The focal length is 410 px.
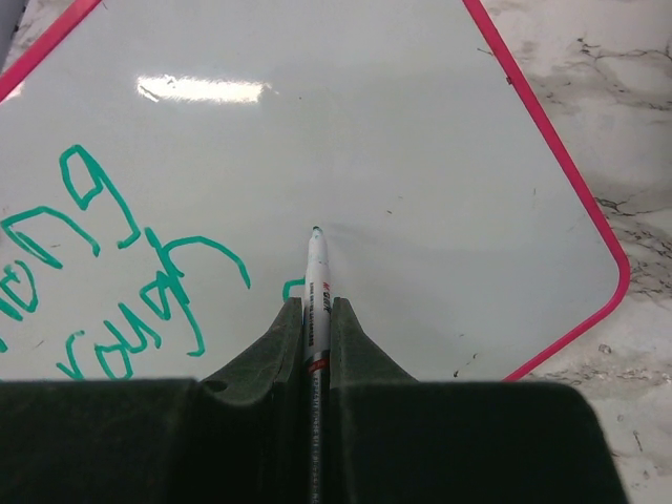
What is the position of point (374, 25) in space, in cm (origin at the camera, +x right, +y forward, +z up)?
(1.5, 17.4, 9.7)

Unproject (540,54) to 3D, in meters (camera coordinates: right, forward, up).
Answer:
(0.148, 0.299, 0.147)

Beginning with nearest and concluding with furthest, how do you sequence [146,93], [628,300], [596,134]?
1. [146,93]
2. [628,300]
3. [596,134]

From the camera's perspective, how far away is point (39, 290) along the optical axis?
7.70 inches

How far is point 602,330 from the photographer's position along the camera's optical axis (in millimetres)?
251

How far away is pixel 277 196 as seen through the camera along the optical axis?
193 millimetres

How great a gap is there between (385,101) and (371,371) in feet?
0.45

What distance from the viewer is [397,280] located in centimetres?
21.2

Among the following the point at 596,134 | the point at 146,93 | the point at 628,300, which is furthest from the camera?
the point at 596,134

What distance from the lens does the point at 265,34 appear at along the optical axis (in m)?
0.17

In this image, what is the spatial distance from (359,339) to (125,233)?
0.453 ft

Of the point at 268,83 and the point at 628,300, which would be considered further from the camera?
the point at 628,300

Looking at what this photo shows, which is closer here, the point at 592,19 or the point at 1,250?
the point at 1,250

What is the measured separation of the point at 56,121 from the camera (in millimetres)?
173

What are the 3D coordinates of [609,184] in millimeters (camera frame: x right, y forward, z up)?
(177, 266, 46)

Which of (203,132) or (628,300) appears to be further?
(628,300)

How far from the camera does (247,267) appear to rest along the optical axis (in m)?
0.20

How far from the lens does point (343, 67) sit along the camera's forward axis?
0.18m

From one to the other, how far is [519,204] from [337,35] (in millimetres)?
118

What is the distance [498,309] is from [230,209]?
150mm

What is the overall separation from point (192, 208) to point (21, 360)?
0.397ft

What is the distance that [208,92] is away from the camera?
0.18 metres

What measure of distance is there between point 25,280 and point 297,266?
0.13 metres
